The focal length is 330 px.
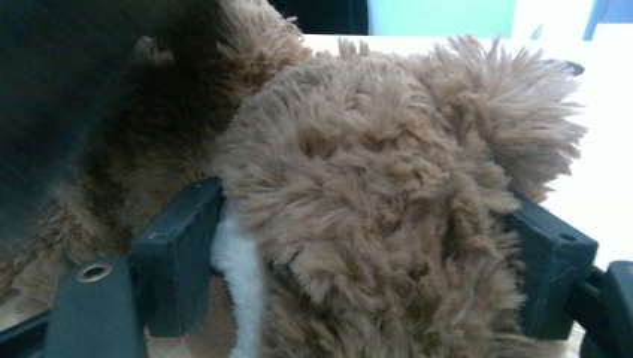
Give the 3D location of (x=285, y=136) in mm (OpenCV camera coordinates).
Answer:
(-8, -11, 85)

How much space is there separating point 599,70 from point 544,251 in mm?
335

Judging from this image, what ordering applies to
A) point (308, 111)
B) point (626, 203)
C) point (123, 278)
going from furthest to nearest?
point (626, 203) > point (308, 111) > point (123, 278)

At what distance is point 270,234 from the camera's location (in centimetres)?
7.8

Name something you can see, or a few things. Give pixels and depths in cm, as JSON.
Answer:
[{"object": "plush toy", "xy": [388, 149], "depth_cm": 7.9}]

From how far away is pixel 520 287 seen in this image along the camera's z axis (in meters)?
0.07

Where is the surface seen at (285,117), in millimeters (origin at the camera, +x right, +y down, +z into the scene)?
(-8, -17, 88)

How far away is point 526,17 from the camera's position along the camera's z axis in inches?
62.12

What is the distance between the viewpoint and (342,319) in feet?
0.23

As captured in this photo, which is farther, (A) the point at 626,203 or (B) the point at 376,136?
(A) the point at 626,203

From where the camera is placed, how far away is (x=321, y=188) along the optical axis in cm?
7.8

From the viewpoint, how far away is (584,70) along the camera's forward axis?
0.30m

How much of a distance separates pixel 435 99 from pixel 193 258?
0.07 m

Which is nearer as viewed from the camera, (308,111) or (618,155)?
(308,111)

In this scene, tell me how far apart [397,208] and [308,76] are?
1.81 inches

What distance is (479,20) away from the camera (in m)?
1.51

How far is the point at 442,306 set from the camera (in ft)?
0.23

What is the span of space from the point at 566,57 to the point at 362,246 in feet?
1.26
